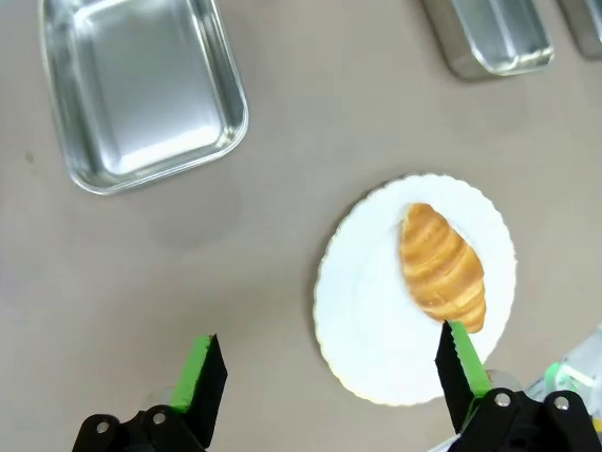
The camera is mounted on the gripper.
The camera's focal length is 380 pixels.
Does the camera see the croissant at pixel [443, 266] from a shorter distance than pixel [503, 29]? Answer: Yes
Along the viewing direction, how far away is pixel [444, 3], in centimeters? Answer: 29.6 cm
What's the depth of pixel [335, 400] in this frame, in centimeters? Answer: 33.5 cm
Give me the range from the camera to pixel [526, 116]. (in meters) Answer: 0.374 m
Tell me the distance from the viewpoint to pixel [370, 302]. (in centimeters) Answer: 32.8 cm
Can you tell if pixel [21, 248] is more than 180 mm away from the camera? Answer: Yes
